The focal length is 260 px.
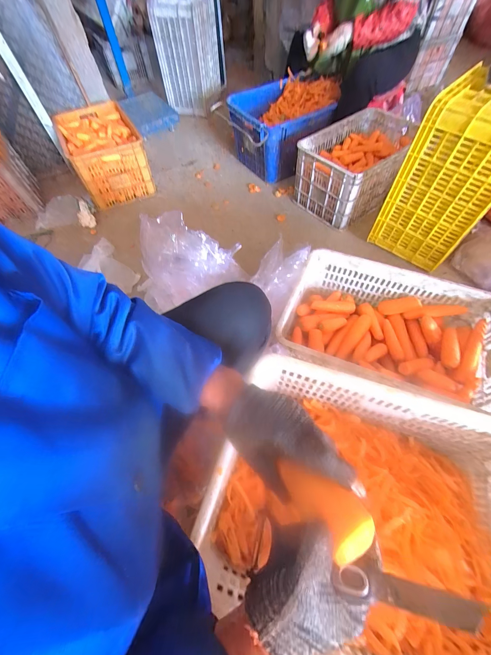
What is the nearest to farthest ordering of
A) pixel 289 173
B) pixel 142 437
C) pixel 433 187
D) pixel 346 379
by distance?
pixel 142 437, pixel 346 379, pixel 433 187, pixel 289 173

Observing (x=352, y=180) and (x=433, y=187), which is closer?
(x=433, y=187)

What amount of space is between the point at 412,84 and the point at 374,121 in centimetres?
99.2

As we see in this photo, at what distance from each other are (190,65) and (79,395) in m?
2.76

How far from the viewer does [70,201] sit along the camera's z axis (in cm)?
145.2

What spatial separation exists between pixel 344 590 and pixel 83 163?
1.69 meters

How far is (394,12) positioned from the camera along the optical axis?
40.33 inches

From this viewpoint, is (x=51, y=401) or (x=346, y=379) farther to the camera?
(x=346, y=379)

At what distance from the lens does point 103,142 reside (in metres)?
1.34

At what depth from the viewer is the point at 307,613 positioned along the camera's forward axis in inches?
8.30

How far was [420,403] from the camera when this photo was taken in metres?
0.52

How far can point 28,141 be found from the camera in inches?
59.55

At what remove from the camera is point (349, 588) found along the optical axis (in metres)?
0.22

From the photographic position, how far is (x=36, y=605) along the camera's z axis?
160mm

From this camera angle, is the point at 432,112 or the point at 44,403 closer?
the point at 44,403

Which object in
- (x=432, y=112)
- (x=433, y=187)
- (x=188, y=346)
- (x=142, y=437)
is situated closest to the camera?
(x=142, y=437)

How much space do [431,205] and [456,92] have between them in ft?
0.98

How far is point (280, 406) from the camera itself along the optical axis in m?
0.31

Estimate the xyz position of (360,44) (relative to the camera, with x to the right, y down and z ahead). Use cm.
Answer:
(49.7, -122.3, 112.2)

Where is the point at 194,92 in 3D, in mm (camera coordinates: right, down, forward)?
(-371, -1723, 1906)

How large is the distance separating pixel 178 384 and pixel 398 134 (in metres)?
1.68

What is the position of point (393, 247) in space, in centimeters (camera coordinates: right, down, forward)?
(63.3, -34.1, 110.8)

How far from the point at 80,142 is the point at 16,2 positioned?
31.13 inches
